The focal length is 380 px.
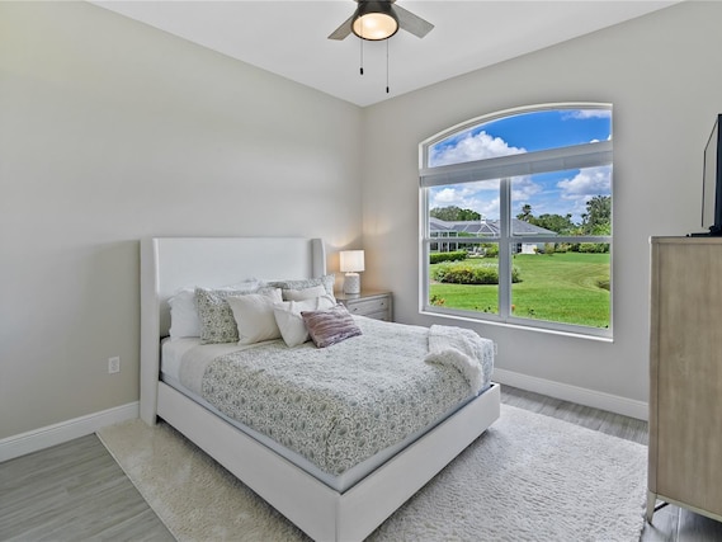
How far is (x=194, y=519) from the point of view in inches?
74.2

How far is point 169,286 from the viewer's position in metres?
2.99

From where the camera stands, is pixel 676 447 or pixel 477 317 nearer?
pixel 676 447

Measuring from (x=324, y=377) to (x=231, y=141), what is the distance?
2481 millimetres

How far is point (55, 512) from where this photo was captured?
199cm

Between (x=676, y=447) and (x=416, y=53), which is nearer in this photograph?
(x=676, y=447)

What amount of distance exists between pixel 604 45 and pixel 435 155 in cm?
174

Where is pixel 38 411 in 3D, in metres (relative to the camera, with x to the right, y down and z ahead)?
(-2.11, 0.93, 2.57)

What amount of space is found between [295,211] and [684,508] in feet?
12.0

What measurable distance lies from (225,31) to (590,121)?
3.09 m

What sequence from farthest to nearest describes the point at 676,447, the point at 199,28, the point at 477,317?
the point at 477,317
the point at 199,28
the point at 676,447

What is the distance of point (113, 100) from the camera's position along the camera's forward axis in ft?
9.29

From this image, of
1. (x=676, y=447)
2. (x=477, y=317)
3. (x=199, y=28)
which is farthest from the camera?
(x=477, y=317)

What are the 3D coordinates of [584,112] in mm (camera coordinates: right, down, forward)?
(1904, -1350, 3138)

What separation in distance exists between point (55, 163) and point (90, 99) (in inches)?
20.6

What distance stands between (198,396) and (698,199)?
3.64 metres

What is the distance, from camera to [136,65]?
9.63 feet

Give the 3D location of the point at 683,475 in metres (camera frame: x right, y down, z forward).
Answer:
(1.50, 0.95, 1.69)

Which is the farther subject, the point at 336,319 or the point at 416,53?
the point at 416,53

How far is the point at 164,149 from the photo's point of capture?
309cm

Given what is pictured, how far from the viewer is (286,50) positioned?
10.9ft

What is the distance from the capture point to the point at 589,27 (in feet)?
9.50

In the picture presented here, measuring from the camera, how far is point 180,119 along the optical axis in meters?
3.17
